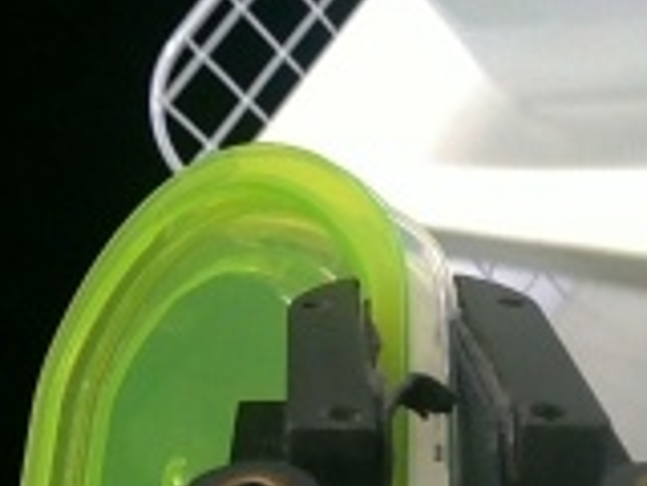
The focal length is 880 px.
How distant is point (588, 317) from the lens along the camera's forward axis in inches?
17.32

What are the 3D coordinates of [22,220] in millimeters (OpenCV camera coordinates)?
(-385, -27, 1130)

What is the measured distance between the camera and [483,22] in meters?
0.213

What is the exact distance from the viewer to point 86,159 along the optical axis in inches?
45.72

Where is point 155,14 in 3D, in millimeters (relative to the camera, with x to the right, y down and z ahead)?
(-221, -299, 1182)

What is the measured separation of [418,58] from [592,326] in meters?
0.191

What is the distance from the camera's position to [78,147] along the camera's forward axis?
3.789ft

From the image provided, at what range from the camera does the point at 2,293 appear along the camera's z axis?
44.43 inches

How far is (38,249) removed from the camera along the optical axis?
1.146 meters

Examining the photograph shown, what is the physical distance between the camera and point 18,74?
1.103 metres

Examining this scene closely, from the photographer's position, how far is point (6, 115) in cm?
110.3

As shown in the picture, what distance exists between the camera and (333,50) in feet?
1.236

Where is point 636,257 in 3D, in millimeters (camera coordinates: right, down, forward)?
(63, 3, 175)
